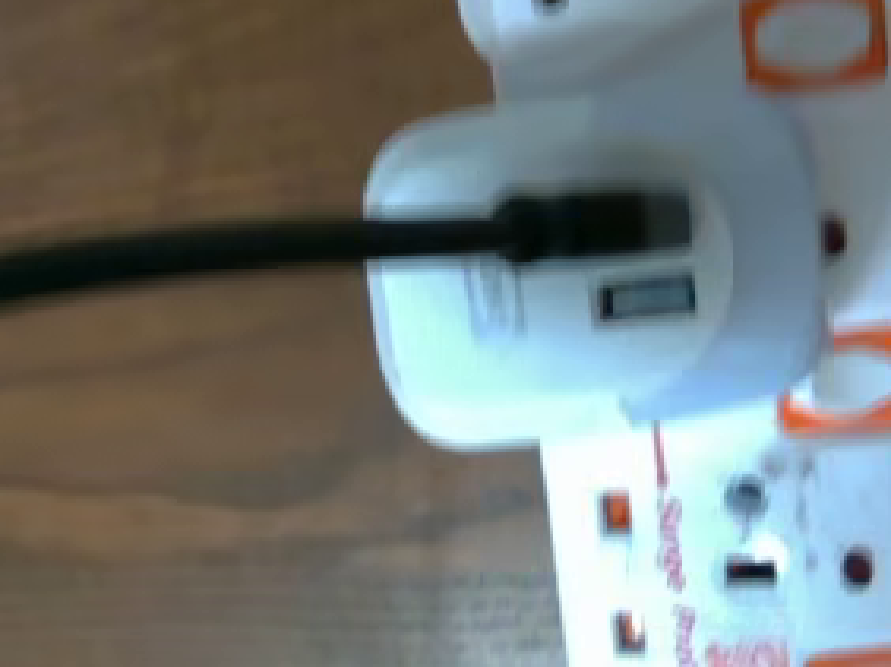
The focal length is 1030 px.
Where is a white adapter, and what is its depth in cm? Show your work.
Position in the image: (601, 342)
Edge pixels: (370, 292), (812, 237)
Size in pixels = √((812 − 370)² + (292 − 237)²) = 445 px
Physical size ≈ 6.7 cm
Distance = focal length × physical size / size in pixels = 1030 × 6.7 / 445 = 15.5 cm
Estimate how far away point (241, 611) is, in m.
0.251
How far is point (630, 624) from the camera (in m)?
0.191
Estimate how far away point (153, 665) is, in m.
0.264
